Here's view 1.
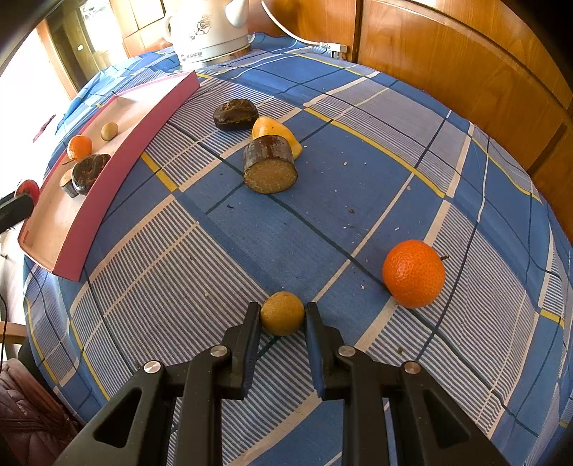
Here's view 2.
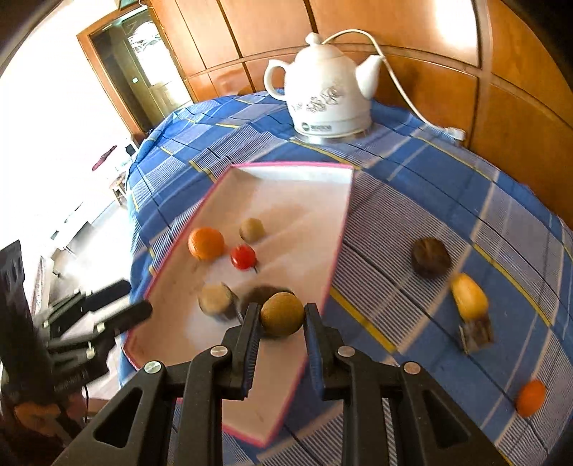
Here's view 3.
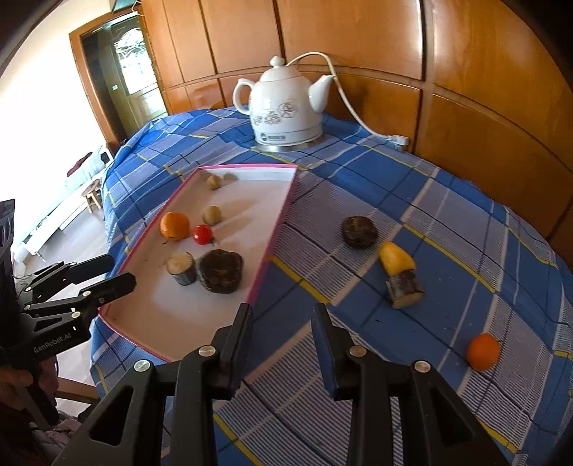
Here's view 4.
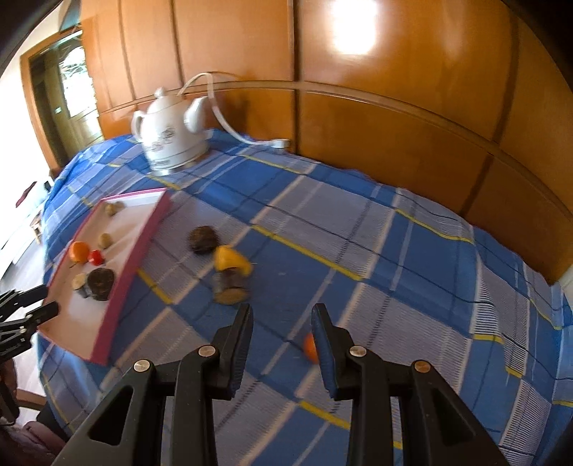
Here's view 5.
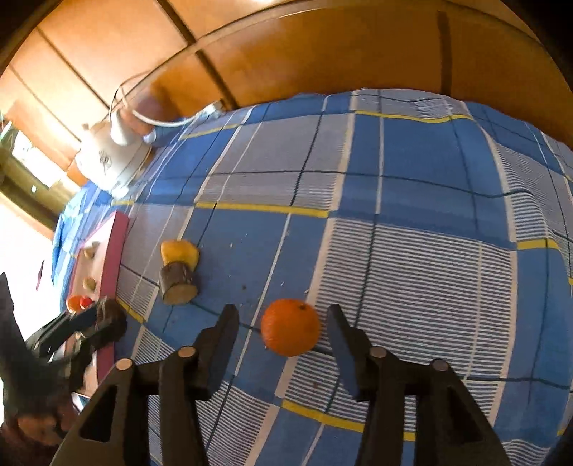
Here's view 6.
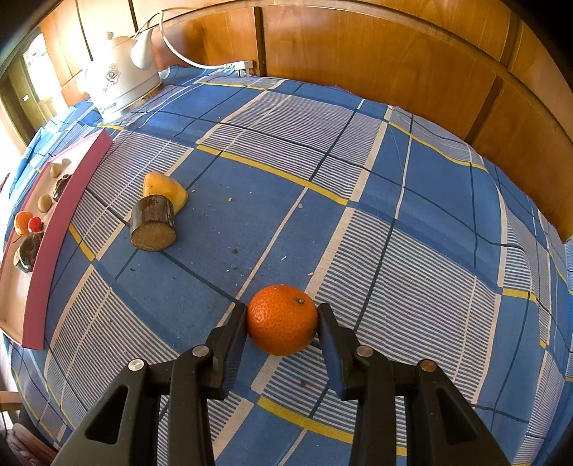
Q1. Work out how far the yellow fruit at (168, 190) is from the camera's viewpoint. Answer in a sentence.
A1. It's about 0.154 m away.

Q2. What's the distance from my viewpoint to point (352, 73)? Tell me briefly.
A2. Around 0.252 m.

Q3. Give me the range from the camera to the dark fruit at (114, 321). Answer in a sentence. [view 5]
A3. The dark fruit at (114, 321) sits about 0.146 m away.

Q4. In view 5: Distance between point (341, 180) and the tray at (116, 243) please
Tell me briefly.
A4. Roughly 0.329 m in a straight line.

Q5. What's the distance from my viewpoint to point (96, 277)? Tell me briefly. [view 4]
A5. About 0.215 m.

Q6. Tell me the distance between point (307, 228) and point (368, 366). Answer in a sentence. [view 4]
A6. They're about 0.251 m apart.

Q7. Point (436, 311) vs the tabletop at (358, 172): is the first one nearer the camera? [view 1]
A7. yes

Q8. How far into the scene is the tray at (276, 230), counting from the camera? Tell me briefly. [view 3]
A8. 0.247 m, roughly.

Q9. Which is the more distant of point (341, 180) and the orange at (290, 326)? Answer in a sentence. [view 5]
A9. The farther one is point (341, 180).

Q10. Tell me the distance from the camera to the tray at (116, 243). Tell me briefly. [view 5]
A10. 0.273 m.

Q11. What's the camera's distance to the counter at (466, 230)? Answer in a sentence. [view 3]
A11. Its depth is about 0.243 m.

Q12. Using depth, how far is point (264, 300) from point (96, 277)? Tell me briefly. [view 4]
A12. Just about 0.231 m.

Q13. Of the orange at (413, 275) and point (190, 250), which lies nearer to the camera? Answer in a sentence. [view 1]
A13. That's the orange at (413, 275).

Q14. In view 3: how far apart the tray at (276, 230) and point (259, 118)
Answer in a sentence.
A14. They're about 0.267 m apart.

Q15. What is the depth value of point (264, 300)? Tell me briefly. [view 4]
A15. 0.242 m, roughly.

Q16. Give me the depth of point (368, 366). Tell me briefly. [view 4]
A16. 0.068 m from the camera.

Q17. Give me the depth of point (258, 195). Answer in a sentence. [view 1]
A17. It's about 0.157 m away.

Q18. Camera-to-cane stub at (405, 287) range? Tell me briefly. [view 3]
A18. Roughly 0.180 m from the viewpoint.

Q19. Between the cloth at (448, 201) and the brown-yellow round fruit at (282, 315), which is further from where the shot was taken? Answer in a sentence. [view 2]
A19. I think the cloth.

